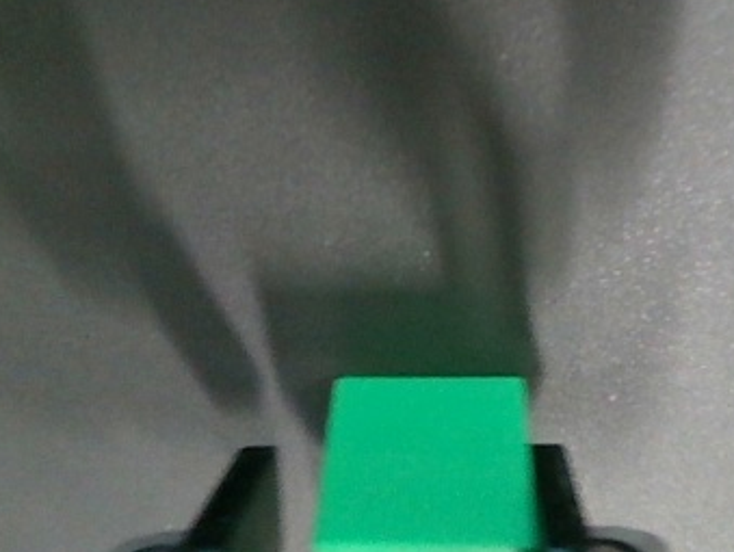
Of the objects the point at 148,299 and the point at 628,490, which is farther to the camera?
the point at 628,490

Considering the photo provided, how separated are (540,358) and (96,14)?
9.1 cm

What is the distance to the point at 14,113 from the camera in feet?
0.42

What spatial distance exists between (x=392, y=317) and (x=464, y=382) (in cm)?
2.0

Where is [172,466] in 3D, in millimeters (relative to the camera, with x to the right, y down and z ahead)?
(-39, 38, 178)

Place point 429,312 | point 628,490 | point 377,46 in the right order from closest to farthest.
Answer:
point 377,46
point 429,312
point 628,490

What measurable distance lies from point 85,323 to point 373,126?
66 millimetres

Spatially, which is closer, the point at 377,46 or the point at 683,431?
the point at 377,46

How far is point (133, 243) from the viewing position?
14.2 cm

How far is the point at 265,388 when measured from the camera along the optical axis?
161 mm

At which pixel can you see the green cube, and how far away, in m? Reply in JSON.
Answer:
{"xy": [425, 514], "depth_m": 0.140}

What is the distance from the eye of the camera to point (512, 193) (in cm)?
12.9

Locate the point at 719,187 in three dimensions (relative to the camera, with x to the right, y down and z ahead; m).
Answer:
(0.054, -0.013, 0.122)

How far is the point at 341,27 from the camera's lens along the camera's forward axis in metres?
0.11

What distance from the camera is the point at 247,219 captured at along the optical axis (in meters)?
0.14

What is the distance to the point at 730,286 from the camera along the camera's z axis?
0.442 feet

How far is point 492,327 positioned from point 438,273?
0.61 inches

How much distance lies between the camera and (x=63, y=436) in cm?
17.4
